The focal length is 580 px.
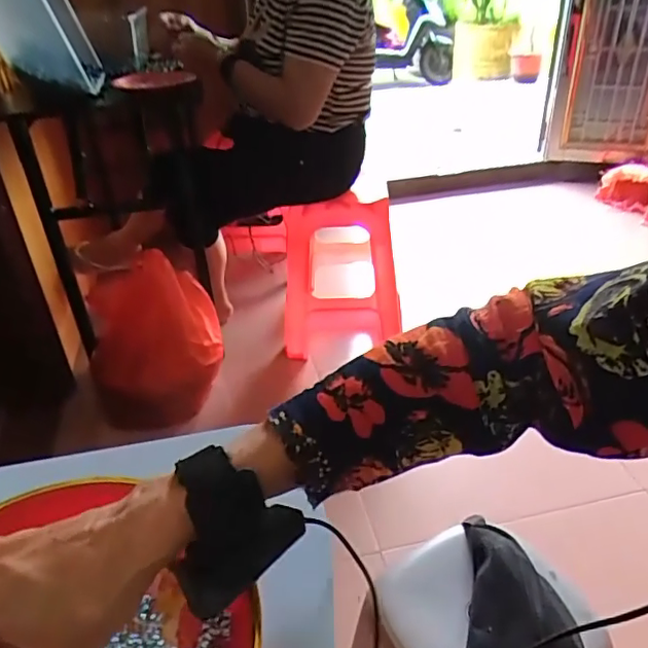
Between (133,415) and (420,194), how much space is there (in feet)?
5.147

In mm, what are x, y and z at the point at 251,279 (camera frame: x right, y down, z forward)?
(-263, -163, 2093)

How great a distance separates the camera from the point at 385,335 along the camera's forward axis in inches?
68.62

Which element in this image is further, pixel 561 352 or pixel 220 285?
pixel 220 285

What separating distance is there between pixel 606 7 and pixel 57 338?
86.66 inches

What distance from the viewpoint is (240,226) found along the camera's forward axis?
202.4 cm

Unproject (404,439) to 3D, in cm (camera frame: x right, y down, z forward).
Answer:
(4.3, 6.1, 30.5)

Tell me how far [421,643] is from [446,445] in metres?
0.537

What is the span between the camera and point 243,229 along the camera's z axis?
80.75 inches

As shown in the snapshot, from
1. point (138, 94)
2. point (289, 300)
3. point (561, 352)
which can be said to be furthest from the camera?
point (289, 300)

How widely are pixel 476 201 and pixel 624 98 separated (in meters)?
0.710

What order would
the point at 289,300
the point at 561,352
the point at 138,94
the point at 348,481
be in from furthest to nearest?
the point at 289,300
the point at 138,94
the point at 348,481
the point at 561,352

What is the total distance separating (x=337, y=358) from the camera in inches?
70.83

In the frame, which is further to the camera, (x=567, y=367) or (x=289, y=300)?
(x=289, y=300)

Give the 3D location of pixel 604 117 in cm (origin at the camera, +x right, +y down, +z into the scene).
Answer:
(120.3, -88.5, 247.4)

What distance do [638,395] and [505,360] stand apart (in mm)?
62

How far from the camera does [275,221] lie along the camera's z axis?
2.107m

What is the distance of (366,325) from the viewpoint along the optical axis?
170.0 cm

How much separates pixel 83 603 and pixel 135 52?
1895mm

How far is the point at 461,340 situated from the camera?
0.299 meters

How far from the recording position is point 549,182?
8.542 feet

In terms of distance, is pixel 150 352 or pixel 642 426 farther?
pixel 150 352

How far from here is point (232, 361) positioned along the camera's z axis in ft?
5.983
